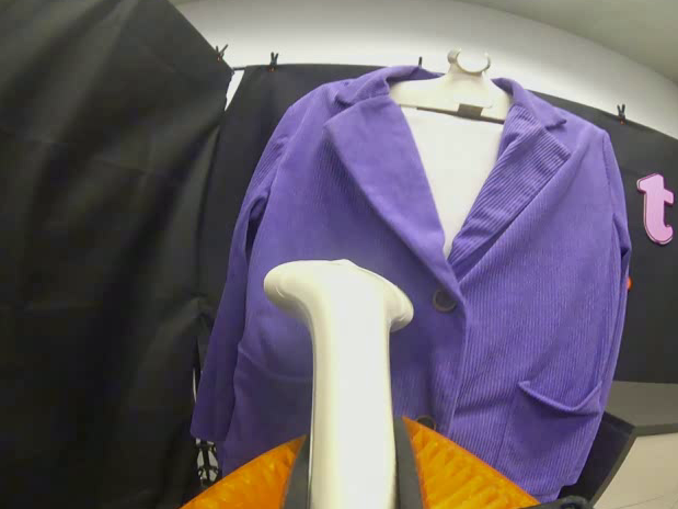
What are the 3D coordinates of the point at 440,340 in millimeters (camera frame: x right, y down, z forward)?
(87, 84, 290)

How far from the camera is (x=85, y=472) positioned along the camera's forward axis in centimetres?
59.6

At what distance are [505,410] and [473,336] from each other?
0.296 feet

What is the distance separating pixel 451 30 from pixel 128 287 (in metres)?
2.276

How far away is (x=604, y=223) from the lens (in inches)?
12.33

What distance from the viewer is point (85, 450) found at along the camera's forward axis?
0.623 m

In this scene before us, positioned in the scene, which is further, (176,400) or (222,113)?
(222,113)

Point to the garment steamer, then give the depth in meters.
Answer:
[349,405], 0.116 meters

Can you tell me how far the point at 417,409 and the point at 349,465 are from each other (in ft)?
0.710

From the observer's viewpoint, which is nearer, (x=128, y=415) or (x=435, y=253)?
(x=435, y=253)

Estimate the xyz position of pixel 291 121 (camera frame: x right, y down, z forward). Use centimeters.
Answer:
(-5.8, -18.5, 40.5)

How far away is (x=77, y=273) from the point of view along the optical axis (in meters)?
0.663

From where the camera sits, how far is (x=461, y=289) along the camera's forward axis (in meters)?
0.303

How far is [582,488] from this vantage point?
300mm

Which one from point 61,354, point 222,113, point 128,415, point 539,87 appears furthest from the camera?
point 539,87

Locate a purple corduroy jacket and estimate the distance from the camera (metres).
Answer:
(514,274), 0.309 metres

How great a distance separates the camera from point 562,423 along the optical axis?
10.41 inches

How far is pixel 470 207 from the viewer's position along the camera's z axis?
1.103 feet

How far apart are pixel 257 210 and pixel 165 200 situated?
0.769 m

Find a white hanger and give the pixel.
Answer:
(463, 89)
